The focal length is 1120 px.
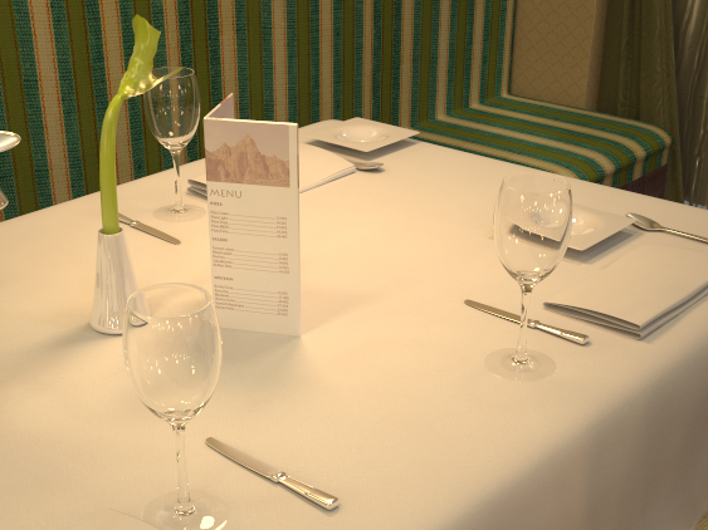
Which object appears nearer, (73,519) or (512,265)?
(73,519)

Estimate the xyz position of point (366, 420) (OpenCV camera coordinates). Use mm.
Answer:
(14, 170, 1216)

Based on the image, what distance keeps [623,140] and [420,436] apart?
2.59m

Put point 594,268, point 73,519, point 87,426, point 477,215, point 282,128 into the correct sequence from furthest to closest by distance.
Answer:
point 477,215 > point 594,268 > point 282,128 > point 87,426 > point 73,519

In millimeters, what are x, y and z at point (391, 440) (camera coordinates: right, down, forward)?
(40, 186, 1178)

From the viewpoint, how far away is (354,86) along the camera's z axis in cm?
341

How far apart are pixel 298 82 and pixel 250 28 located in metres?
0.26

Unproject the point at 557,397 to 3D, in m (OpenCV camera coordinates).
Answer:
(0.23, 0.15, 1.27)

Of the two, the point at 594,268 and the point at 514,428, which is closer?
the point at 514,428

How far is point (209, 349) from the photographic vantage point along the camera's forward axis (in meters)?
0.95

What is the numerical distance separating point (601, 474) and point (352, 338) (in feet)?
1.13

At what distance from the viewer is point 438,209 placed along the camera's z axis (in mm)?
1825

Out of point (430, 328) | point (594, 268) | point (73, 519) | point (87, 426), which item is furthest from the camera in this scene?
point (594, 268)

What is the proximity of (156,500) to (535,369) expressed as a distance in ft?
1.60

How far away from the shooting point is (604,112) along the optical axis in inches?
155

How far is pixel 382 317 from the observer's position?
1.45 m

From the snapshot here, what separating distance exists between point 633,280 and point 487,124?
2247mm

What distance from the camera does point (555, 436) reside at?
1202 millimetres

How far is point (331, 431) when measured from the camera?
1.19 m

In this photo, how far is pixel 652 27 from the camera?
146 inches

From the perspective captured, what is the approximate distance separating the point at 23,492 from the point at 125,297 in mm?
364

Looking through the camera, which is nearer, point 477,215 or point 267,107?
point 477,215

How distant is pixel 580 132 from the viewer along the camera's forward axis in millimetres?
3645
